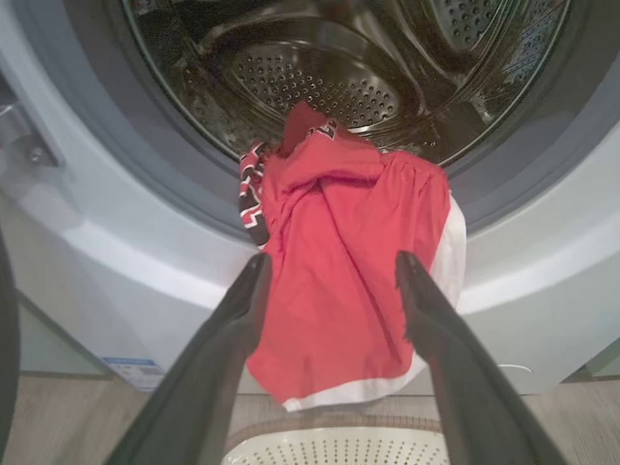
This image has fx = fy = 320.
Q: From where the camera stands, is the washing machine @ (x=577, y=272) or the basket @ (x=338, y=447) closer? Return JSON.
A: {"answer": "washing machine"}
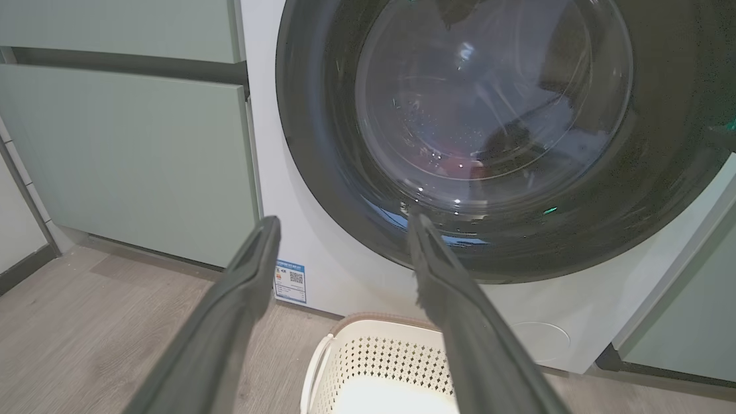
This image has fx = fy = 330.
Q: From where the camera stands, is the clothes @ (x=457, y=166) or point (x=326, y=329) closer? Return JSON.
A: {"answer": "clothes @ (x=457, y=166)"}
